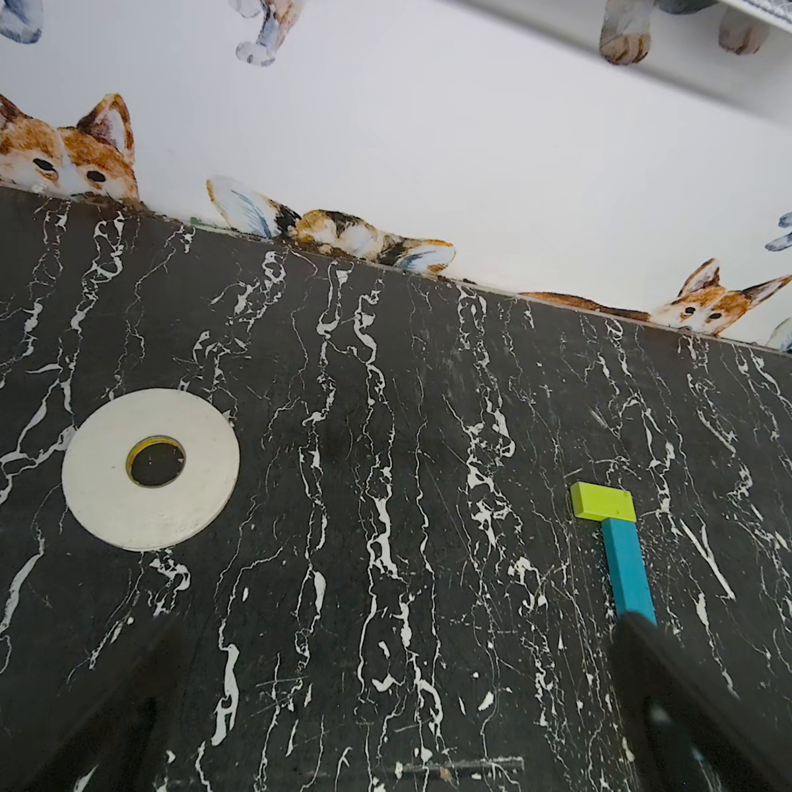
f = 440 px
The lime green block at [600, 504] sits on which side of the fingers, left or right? Confirmed: right.
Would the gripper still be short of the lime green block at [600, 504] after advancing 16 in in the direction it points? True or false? false
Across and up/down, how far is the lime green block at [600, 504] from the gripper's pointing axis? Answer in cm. Shift 19.5 cm right and 20.1 cm down.
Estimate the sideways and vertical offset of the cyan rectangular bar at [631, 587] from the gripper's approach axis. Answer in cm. It's 20.5 cm right and 23.7 cm down.
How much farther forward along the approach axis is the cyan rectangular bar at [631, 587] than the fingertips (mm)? 212 mm ahead.
